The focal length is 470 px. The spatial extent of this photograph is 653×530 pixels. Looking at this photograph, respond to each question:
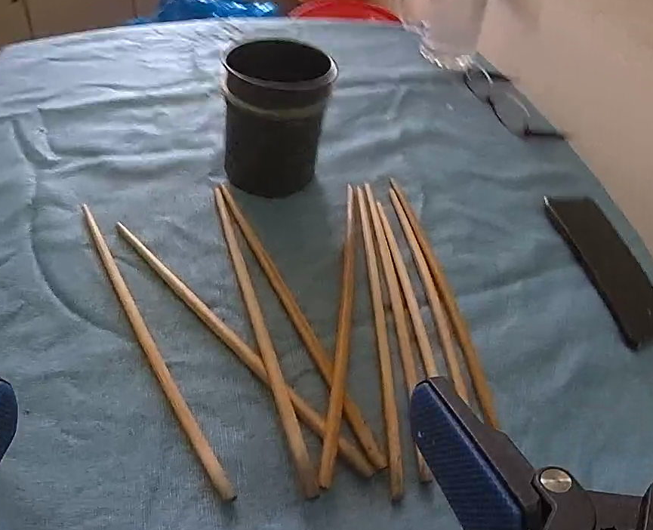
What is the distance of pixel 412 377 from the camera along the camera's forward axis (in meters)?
0.27

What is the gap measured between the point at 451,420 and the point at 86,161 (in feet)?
1.20

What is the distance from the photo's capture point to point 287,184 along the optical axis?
350 millimetres

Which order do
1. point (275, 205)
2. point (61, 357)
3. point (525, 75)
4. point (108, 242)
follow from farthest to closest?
point (525, 75)
point (275, 205)
point (108, 242)
point (61, 357)

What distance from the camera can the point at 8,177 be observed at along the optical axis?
0.33 metres

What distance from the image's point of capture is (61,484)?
19.0cm

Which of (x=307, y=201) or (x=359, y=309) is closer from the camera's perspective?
(x=359, y=309)

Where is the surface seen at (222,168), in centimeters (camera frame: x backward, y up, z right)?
(-36.9, 7.9, -8.4)

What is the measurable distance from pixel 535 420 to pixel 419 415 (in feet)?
0.64

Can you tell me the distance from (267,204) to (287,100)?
0.09m

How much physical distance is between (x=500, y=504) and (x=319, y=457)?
167 mm

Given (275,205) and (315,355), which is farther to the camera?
(275,205)

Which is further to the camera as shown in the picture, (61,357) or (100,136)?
(100,136)

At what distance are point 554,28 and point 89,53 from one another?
0.69m

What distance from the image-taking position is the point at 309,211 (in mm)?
352

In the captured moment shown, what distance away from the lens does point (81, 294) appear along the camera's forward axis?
0.27 m

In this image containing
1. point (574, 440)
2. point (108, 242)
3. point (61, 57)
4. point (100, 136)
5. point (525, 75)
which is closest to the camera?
point (574, 440)

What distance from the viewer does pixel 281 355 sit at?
26.9cm

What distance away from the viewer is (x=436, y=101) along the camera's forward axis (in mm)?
500

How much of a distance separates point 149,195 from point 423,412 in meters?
0.29

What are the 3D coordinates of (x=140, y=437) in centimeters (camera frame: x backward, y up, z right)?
(-21.9, -9.3, -9.4)

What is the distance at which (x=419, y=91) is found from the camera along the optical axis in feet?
1.67

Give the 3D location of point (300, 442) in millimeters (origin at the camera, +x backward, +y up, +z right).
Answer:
(-221, -88, -10)
